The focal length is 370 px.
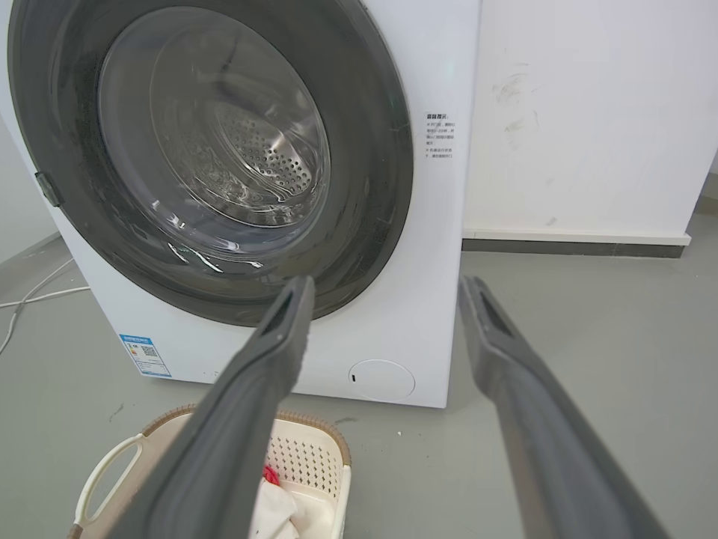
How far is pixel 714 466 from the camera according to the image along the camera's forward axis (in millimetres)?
540

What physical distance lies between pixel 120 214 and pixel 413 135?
41.6 centimetres

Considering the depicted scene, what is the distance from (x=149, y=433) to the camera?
516mm

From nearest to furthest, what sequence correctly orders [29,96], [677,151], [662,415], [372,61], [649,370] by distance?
[372,61], [29,96], [662,415], [649,370], [677,151]

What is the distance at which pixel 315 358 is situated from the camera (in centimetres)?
62.9

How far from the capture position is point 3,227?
3.708 ft

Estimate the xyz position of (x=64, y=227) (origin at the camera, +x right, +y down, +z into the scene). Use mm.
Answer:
(-447, -63, 572)

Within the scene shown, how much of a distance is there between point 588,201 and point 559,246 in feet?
0.50

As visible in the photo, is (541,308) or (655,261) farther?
(655,261)

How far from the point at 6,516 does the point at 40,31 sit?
711 mm

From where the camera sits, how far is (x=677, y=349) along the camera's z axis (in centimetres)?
74.2

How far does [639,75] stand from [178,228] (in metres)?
1.01

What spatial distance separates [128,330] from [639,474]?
888mm

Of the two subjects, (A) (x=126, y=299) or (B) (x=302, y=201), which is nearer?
(B) (x=302, y=201)

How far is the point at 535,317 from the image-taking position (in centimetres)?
86.2

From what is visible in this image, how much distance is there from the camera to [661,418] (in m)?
0.62

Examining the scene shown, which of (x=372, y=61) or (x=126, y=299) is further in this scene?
(x=126, y=299)

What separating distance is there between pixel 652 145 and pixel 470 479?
0.89 m

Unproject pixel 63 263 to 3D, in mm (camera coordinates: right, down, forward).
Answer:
(-989, -19, 1261)

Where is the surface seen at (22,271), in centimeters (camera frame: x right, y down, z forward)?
(-107.1, 0.6, 119.4)

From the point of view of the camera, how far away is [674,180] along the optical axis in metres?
0.90

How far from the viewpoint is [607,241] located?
1.01 m

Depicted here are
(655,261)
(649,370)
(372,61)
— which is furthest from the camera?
(655,261)
